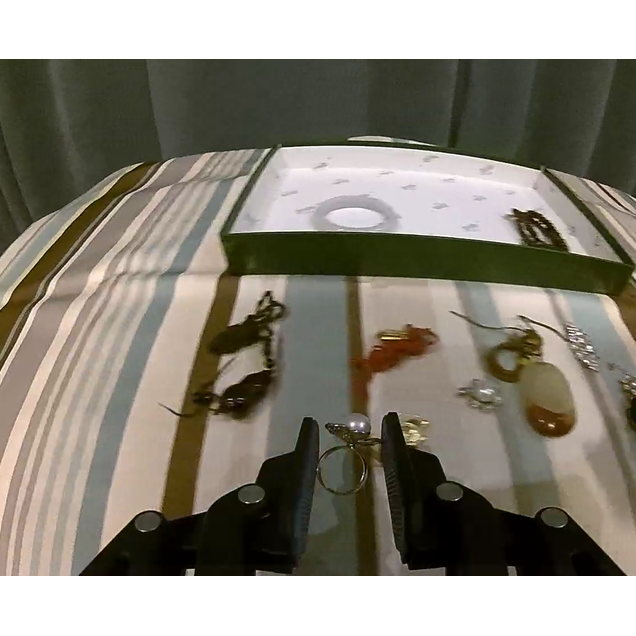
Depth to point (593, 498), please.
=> roughly 116 millimetres
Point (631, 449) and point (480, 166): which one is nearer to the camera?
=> point (631, 449)
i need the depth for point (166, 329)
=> roughly 213 millimetres
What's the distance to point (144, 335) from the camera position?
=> roughly 210 millimetres
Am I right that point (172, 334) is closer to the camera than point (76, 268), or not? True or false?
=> true
